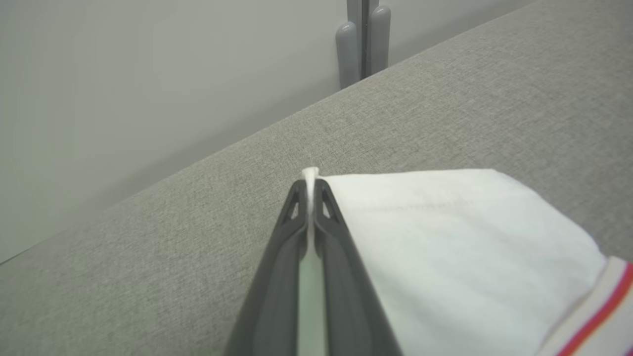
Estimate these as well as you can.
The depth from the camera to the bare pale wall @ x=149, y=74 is 35.1 cm.
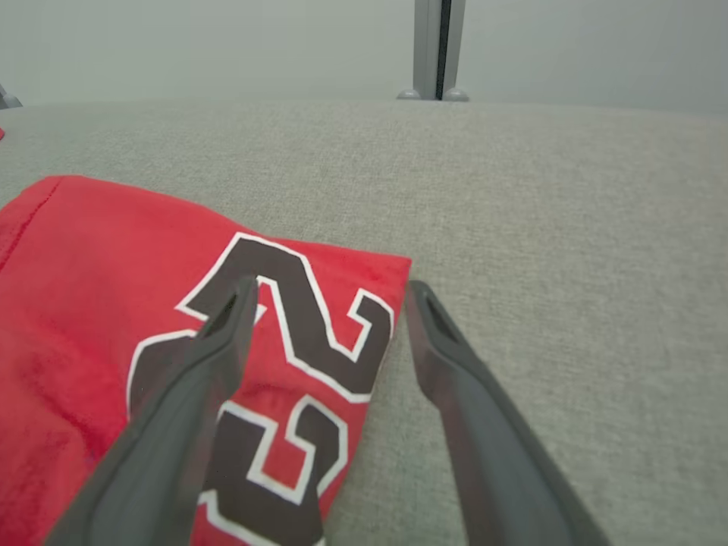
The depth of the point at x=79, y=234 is 15.7 cm.
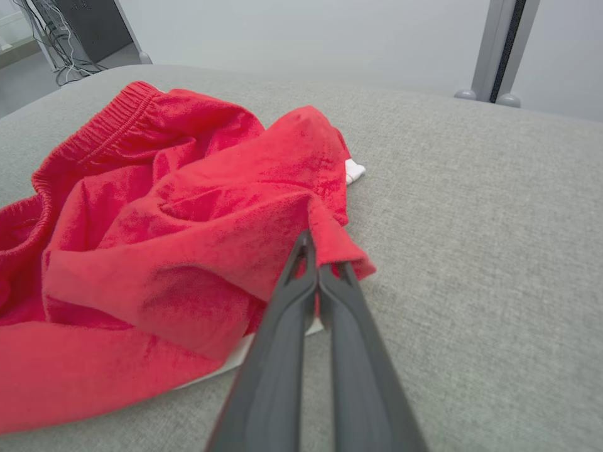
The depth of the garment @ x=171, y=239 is 11.1 cm.
